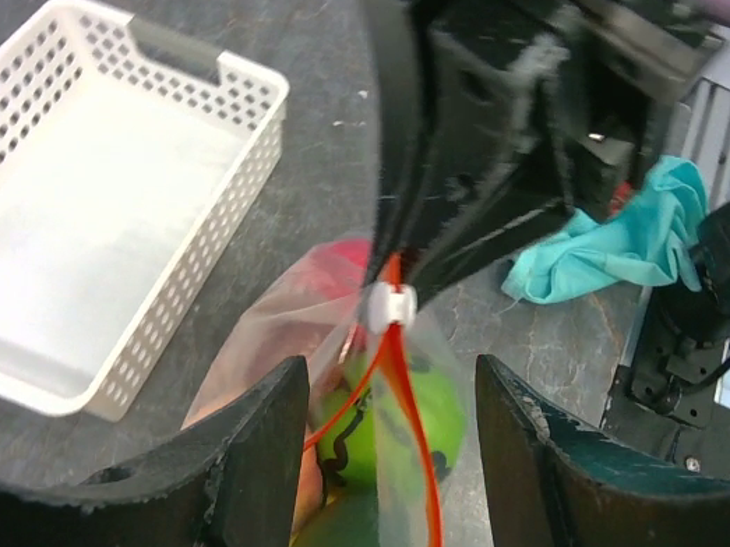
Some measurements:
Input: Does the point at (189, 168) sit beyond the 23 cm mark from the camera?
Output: Yes.
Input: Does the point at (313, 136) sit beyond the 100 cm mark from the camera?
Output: No.
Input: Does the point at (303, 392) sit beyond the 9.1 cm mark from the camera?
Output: Yes.
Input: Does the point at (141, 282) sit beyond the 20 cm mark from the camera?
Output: Yes.
